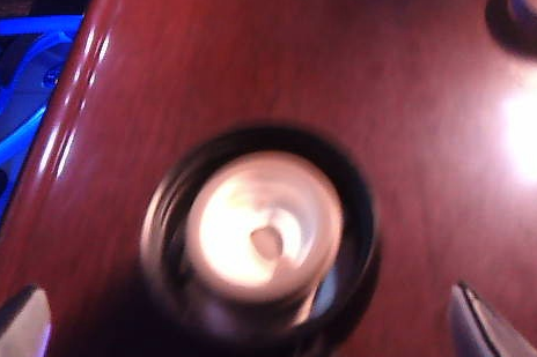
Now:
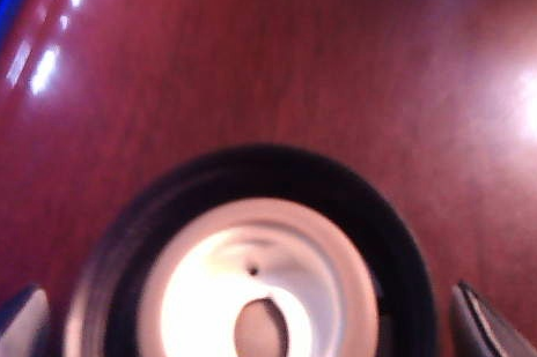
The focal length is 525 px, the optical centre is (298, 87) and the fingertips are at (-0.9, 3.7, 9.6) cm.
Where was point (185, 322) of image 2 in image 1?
[216, 237]
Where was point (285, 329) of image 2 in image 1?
[280, 239]
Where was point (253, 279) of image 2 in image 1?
[258, 213]
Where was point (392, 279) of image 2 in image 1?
[351, 209]
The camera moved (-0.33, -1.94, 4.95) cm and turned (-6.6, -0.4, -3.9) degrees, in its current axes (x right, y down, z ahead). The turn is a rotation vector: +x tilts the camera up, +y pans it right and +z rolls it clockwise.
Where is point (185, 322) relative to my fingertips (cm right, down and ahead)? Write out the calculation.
Same point in image 1: (216, 237)
Lens distortion: small
Corrected for the turn = (216, 237) rotated by (6.6, 0.4, 3.9) degrees = (214, 168)
Disparity in y = 168 − 322 = -154 px
Pixels from centre = 168 − 87 = 81 px
Depth = (focal length × move down − pixels from centre × move ahead) / disparity = (525 × (-1.94) − 81 × 4.95) / (-154) = (-1018.5 − 400.95) / (-154) = -1419.45 / (-154) = 9.2 cm
Right of the camera = (x − centre x) × depth / focal length = (185 − 298) × 9.2 / 525 = -2.0 cm
Down from the camera = (y − centre y) × depth / focal length = (322 − 87) × 9.2 / 525 = 4.1 cm
Offset = (right, down, depth) − fingertips = (-2.0, 4.1, 9.2) − (-0.9, 3.7, 9.6) = (-1.1, 0.4, -0.4) cm
Is that point where the fingertips would close? yes
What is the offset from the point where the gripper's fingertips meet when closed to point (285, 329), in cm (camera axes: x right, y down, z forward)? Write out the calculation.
Same point in image 1: (280, 239)
Lens distortion: small
Corrected for the turn = (280, 239) rotated by (6.6, 0.4, 3.9) degrees = (276, 174)
Disparity in y = 174 − 329 = -155 px
Pixels from centre = 174 − 87 = 87 px
Depth = (focal length × move down − pixels from centre × move ahead) / disparity = (525 × (-1.94) − 87 × 4.95) / (-155) = (-1018.5 − 430.65) / (-155) = -1449.15 / (-155) = 9.3 cm
Right of the camera = (x − centre x) × depth / focal length = (285 − 298) × 9.3 / 525 = -0.2 cm
Down from the camera = (y − centre y) × depth / focal length = (329 − 87) × 9.3 / 525 = 4.3 cm
Offset = (right, down, depth) − fingertips = (-0.2, 4.3, 9.3) − (-0.9, 3.7, 9.6) = (0.7, 0.6, -0.3) cm
Is that point where the fingertips would close? yes
